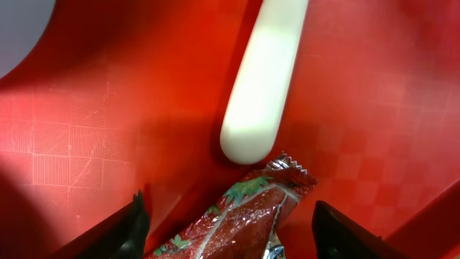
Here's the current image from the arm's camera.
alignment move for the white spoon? Right 13 millimetres; up 51 millimetres.
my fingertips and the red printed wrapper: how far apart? 11 millimetres.
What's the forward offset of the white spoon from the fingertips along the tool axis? 14 millimetres.
